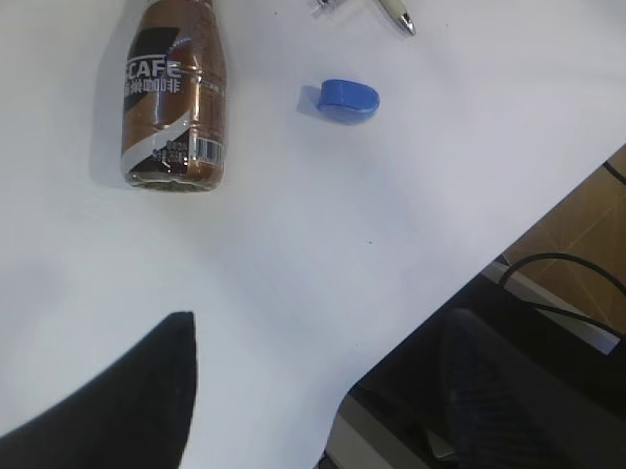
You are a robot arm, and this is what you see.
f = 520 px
Operator: Is pixel column 105, row 412 nearer the camera than pixel column 551, row 347, or is it the reverse? Reply in plain English.
Robot: Pixel column 105, row 412 is closest.
Operator: What's the distance from my viewpoint to pixel column 227, row 386? [cm] Reply in plain English.
Robot: It's roughly 34.7 cm from the lens.
Operator: depth check: pixel column 313, row 129 vs pixel column 619, row 391, which is farther
Reply in plain English.
Robot: It would be pixel column 619, row 391.
Operator: Give me the range from the camera to pixel column 390, row 22. [cm] Reply in plain English.
Robot: I'd say 37.3 cm.
Operator: How far off is pixel column 238, row 125 from whoever took this picture? [cm] Reply in plain English.
Robot: 34.9 cm, roughly.
Operator: What's the straight distance from pixel column 390, row 22 over to pixel column 313, row 129? [cm] Reply in plain English.
Robot: Estimated: 10.0 cm.
